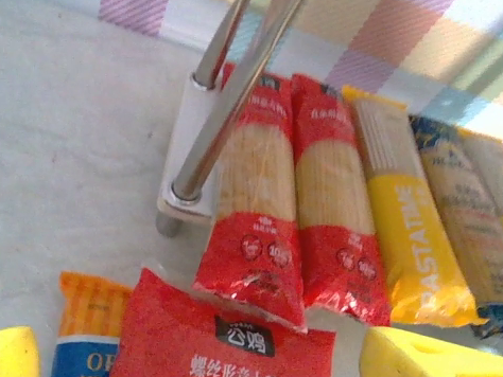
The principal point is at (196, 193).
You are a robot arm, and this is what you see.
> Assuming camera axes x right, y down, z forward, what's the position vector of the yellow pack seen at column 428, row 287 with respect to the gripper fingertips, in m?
(0.196, 0.045, 0.259)
